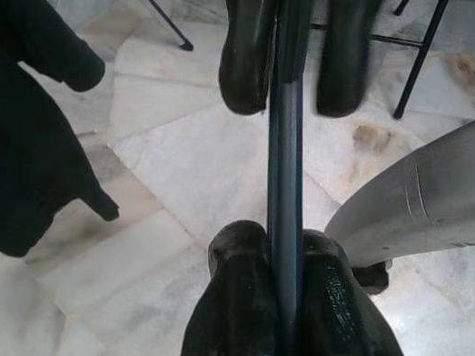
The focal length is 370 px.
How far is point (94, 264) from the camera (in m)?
0.84
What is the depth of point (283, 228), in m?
0.07
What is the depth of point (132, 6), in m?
1.14
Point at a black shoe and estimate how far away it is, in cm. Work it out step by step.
Location: (355, 4)
Edge pixels: (324, 43), (368, 53)
Size in the image = √((368 - 324)² + (53 - 43)²) = 45 px
True size ≈ 1.1 cm
Distance = focal length · true size / size in the image = 370 · 1.1 / 45 = 9.0 cm
